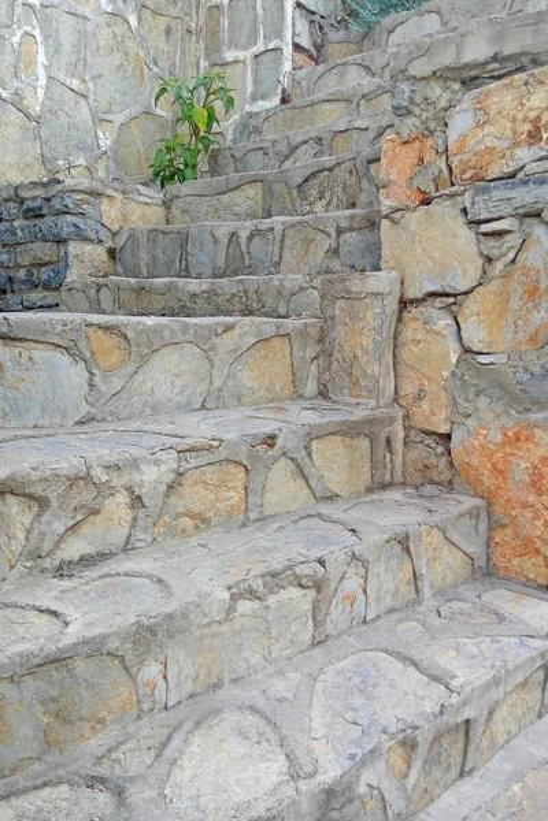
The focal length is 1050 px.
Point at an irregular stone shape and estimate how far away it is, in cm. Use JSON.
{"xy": [365, 706], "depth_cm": 233.3}
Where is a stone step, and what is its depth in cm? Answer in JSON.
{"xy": [254, 248], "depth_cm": 368.3}
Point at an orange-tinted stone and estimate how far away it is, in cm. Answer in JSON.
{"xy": [407, 167], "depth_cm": 308.4}
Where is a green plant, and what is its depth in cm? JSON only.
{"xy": [191, 125], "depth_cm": 494.6}
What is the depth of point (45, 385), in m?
2.69
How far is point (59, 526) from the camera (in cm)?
240.2
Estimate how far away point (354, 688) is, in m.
2.39
